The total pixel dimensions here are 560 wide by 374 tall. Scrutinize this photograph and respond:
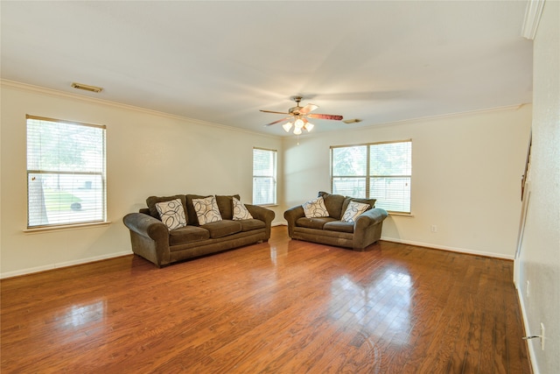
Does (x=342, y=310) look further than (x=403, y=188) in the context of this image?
No

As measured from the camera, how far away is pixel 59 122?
3676mm

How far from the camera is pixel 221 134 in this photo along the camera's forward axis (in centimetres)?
578

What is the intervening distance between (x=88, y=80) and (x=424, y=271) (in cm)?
502

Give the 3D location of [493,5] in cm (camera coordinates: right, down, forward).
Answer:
(146, -123, 179)

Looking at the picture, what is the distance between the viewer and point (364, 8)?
1828 millimetres

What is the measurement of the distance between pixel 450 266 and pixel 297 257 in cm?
225

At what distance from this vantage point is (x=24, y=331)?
216 cm

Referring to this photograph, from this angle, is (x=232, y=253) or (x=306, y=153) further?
(x=306, y=153)

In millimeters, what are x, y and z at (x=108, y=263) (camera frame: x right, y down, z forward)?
(-2586, 1145, 3953)

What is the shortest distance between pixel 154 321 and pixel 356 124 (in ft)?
16.0

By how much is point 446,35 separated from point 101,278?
4.50 meters

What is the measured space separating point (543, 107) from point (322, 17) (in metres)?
1.59

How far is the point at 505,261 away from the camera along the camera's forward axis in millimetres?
4121

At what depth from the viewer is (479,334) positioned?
217 cm

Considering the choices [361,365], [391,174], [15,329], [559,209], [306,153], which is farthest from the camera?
[306,153]

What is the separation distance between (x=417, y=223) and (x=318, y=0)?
4.52 meters

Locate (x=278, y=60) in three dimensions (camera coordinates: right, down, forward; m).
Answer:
(-0.01, -1.26, 2.62)

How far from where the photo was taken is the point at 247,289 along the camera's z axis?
301 centimetres

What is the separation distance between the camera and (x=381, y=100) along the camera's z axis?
3.85 metres

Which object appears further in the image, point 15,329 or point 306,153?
point 306,153

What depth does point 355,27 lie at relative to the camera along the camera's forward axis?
205 centimetres

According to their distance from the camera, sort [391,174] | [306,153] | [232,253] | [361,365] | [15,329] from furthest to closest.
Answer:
1. [306,153]
2. [391,174]
3. [232,253]
4. [15,329]
5. [361,365]
